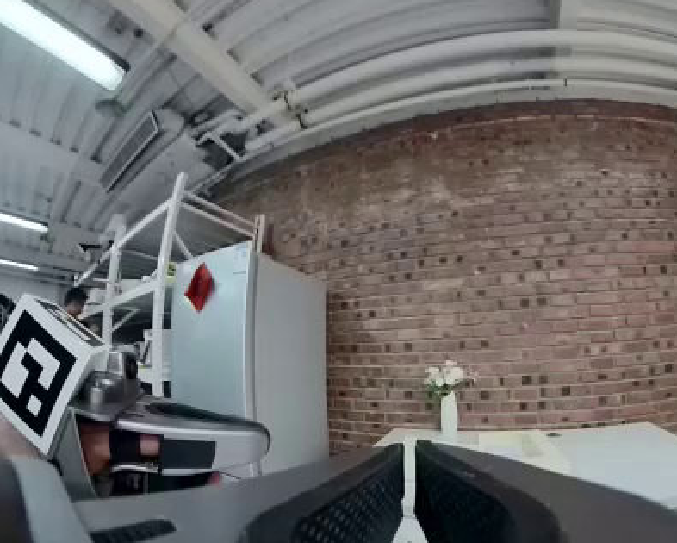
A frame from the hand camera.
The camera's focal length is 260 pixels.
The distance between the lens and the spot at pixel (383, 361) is 1.19 meters.
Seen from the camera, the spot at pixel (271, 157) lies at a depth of 2.02 meters.
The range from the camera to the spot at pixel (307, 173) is 1.77 meters.
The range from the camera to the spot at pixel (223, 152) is 1.93 meters.
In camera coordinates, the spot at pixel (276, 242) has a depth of 1.74 meters.
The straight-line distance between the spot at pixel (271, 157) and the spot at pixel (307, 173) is 0.45 meters.
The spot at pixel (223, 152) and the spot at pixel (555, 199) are 2.16 meters apart.
